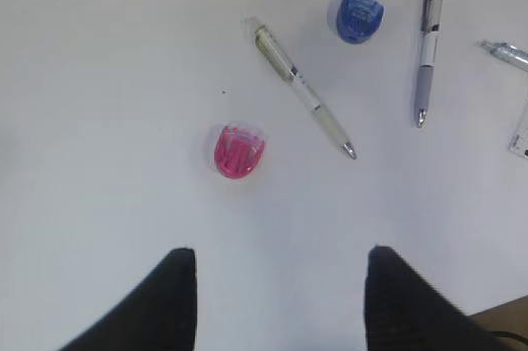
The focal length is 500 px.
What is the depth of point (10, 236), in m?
0.38
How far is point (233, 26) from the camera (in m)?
0.43
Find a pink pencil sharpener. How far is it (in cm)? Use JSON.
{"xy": [242, 143], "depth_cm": 40.3}
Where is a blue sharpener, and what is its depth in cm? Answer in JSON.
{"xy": [360, 13], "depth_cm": 43.0}
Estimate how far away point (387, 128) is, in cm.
43.8
